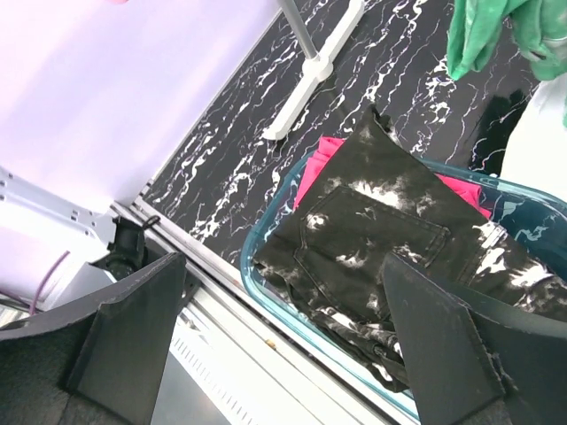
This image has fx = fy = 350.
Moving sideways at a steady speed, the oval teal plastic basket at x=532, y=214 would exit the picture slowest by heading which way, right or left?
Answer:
Left
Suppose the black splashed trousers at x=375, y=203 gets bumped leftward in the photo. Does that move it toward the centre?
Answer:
Yes
